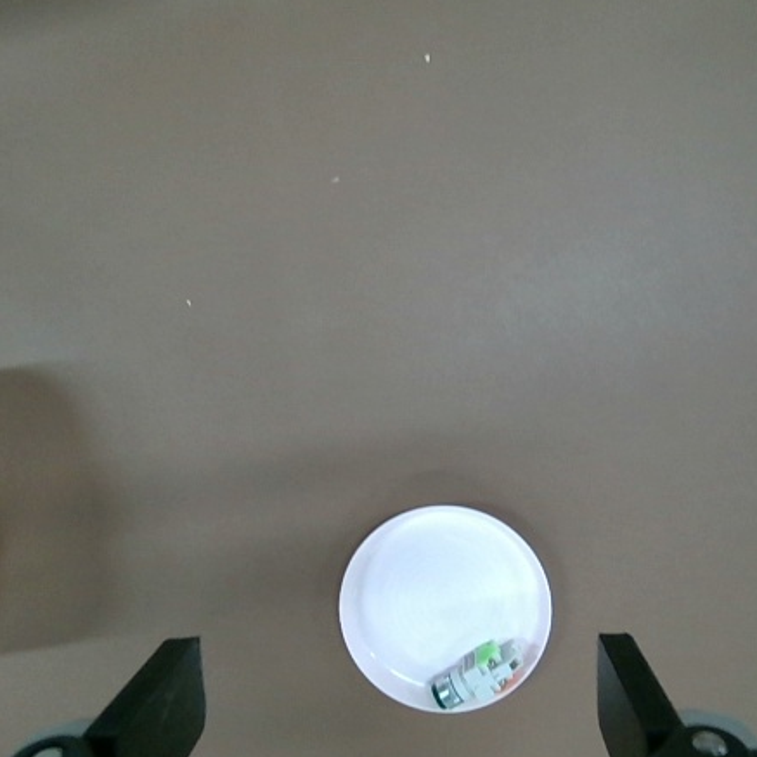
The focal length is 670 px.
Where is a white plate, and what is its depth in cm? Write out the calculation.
Position in the image: (442, 582)
Edges: (340, 609), (549, 609)
Apparent span = 549 - 340 = 209 px
True span ≈ 18.3 cm
Distance = focal length × true span / apparent span = 670 × 18.3 / 209 = 58.7 cm
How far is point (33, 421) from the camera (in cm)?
59.9
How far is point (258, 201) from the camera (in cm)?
57.9
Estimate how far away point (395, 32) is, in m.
0.564
